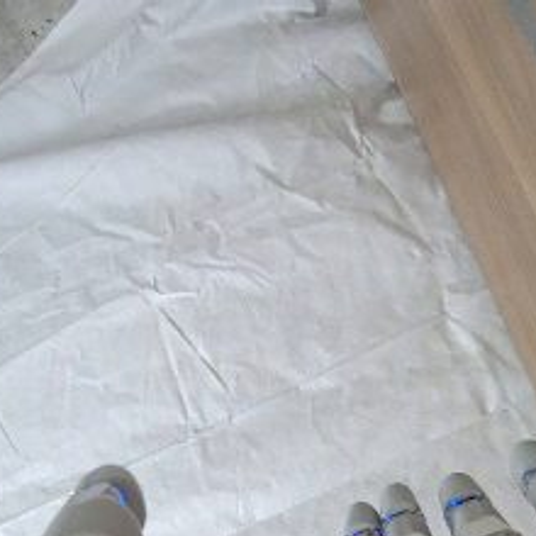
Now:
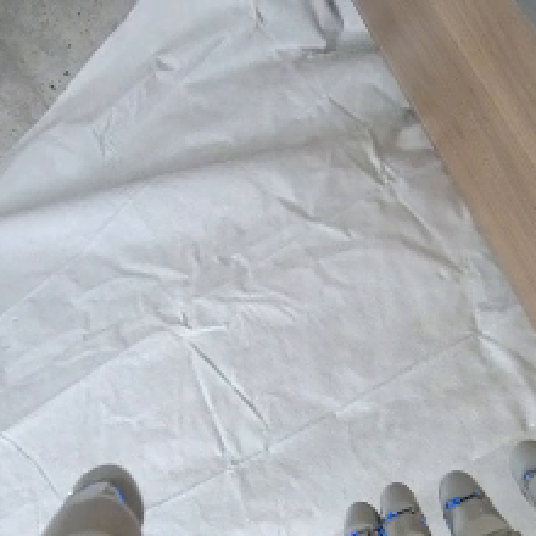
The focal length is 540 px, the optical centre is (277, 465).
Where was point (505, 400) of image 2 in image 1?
[466, 383]
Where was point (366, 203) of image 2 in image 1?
[343, 176]
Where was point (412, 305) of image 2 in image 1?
[383, 283]
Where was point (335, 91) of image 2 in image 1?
[320, 58]
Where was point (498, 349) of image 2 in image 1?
[463, 332]
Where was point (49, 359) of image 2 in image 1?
[17, 316]
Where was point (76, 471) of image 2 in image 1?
[39, 431]
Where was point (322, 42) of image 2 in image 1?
[311, 6]
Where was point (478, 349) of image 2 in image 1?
[444, 331]
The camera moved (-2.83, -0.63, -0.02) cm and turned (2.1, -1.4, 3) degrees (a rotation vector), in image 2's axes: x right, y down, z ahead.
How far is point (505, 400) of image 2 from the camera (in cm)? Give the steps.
Match in image 1: (466, 383)
Lens distortion: small, but non-square pixels can throw off triangulation
Depth ≈ 52.6 cm
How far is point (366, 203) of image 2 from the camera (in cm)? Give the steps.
Match in image 1: (343, 176)
Lens distortion: small, but non-square pixels can throw off triangulation
Depth ≈ 63.4 cm
